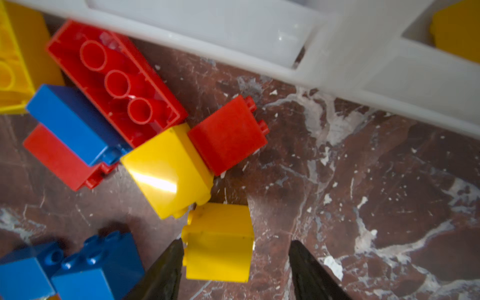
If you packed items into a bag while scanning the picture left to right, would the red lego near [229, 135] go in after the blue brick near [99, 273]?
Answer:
yes
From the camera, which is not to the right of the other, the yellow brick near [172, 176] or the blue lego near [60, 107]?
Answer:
the blue lego
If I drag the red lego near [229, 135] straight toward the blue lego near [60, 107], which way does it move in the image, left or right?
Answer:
left
